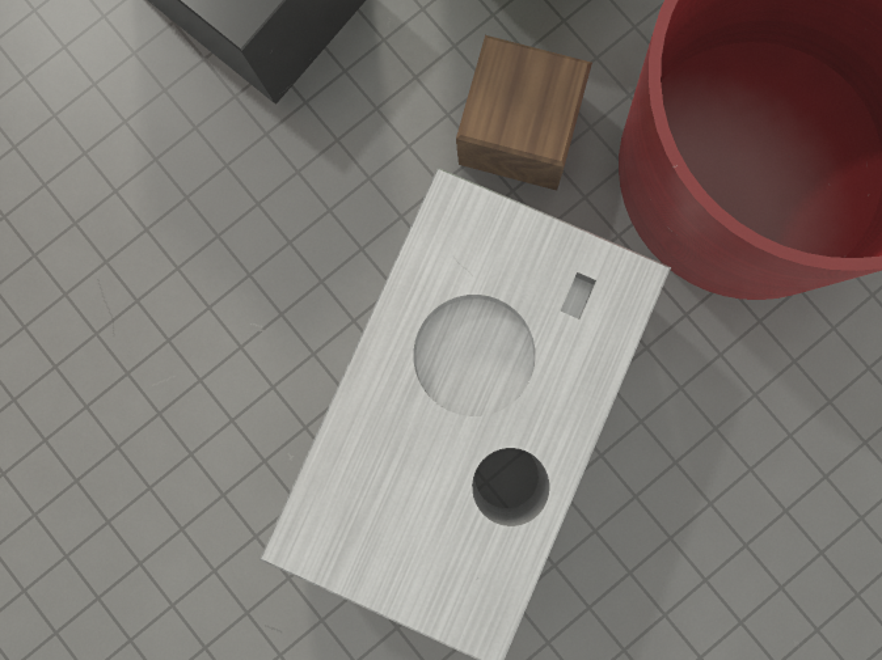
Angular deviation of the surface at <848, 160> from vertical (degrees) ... 90°
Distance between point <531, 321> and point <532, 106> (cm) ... 7.1 cm
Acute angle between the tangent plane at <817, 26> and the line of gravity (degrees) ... 2°
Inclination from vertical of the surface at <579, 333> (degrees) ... 90°
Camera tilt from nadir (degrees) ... 6°
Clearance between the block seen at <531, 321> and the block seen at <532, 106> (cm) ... 1.6 cm
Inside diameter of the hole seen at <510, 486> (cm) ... 2.0 cm
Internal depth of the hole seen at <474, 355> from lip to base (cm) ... 0.9 cm
